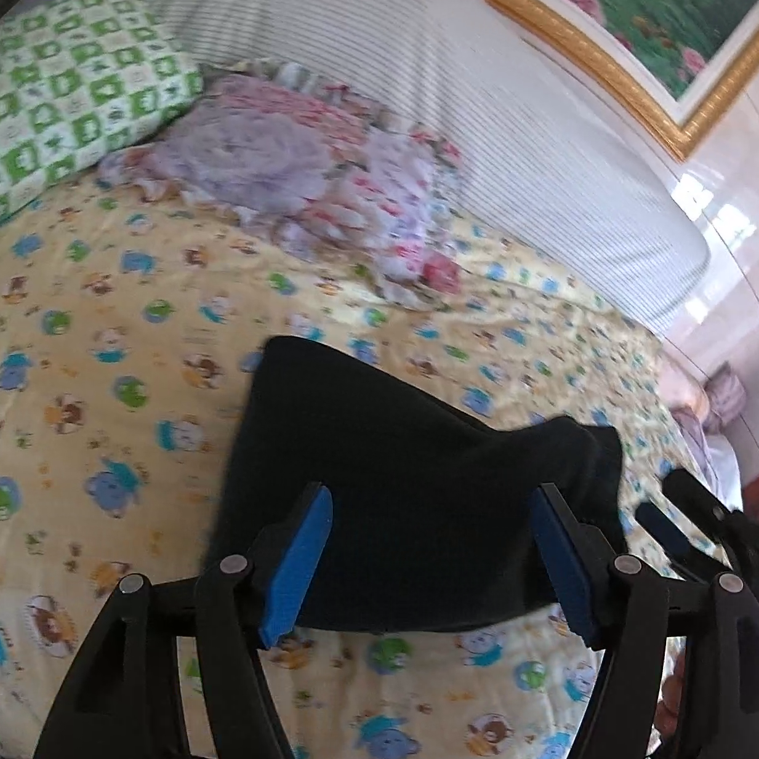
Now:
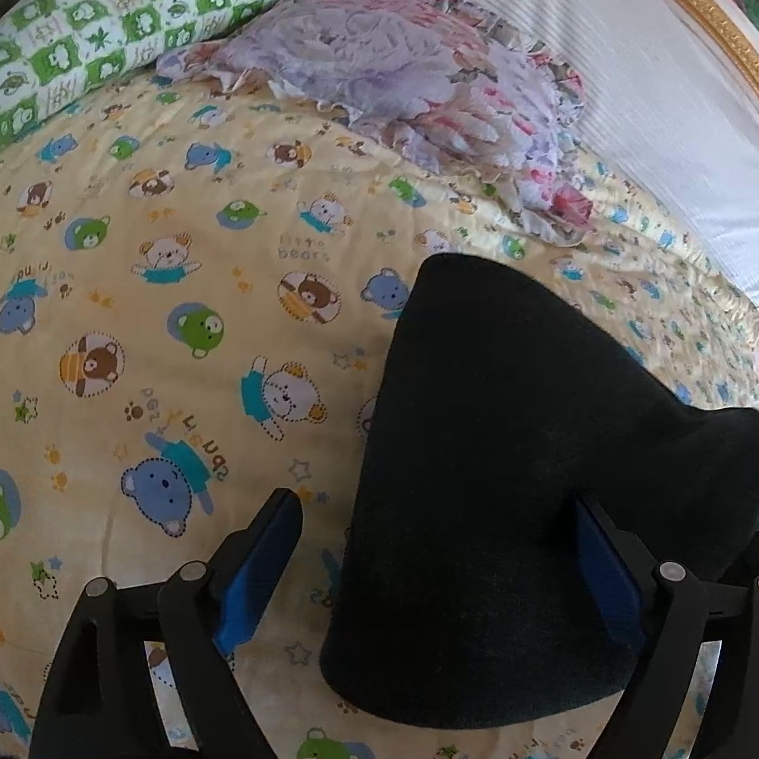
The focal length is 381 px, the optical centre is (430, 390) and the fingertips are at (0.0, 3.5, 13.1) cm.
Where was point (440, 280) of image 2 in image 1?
[275, 359]
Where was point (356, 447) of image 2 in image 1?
[224, 471]
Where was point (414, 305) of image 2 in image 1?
[257, 379]
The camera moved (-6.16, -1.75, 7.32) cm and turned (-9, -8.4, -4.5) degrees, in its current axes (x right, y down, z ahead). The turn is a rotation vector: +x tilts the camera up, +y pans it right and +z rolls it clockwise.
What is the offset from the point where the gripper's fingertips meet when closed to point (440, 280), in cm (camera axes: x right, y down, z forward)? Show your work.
In image 1: (275, 359)
Lens distortion: too large to triangulate
Depth ≈ 13.4 cm
Right of the camera = (x − centre x) × depth / focal length = (440 − 430) × 13.4 / 381 = 0.4 cm
Down from the camera = (y − centre y) × depth / focal length = (280 − 390) × 13.4 / 381 = -3.9 cm
From the fingertips = (right, down, depth) − fingertips = (0.4, -3.9, 13.4) − (0.0, 3.5, 13.1) = (0.4, -7.4, 0.3) cm
Would the fingertips close on that exact spot? no
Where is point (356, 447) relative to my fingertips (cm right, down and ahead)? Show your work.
In image 1: (224, 471)
Lens distortion: too large to triangulate
Depth ≈ 14.7 cm
Right of the camera = (x − centre x) × depth / focal length = (356 − 430) × 14.7 / 381 = -2.9 cm
Down from the camera = (y − centre y) × depth / focal length = (447 − 390) × 14.7 / 381 = 2.2 cm
From the fingertips = (right, down, depth) − fingertips = (-2.9, 2.2, 14.7) − (0.0, 3.5, 13.1) = (-2.9, -1.3, 1.6) cm
Would the fingertips close on that exact spot? no
